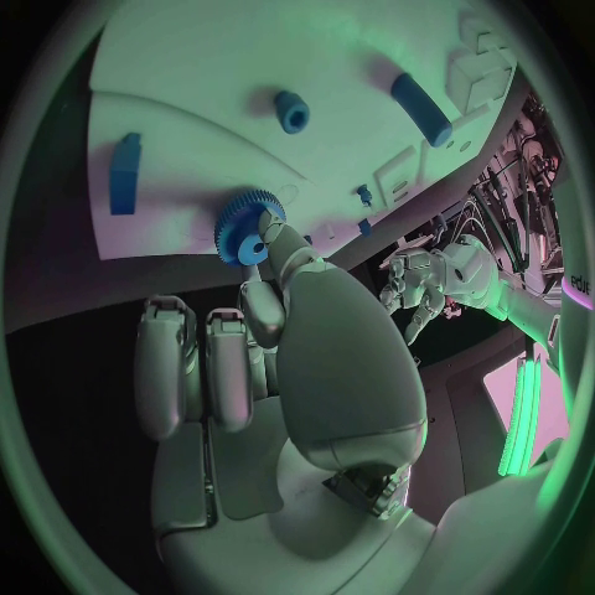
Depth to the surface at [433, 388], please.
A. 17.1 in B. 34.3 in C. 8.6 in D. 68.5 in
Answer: D. 68.5 in
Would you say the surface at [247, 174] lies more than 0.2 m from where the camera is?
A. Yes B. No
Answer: B. No
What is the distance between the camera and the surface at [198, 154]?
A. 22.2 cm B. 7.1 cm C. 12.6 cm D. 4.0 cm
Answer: B. 7.1 cm
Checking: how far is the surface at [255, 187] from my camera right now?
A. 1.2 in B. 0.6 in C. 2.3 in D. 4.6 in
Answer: D. 4.6 in
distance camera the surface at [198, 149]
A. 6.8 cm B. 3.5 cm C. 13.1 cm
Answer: A. 6.8 cm
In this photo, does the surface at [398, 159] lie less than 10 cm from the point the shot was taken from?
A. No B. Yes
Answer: A. No
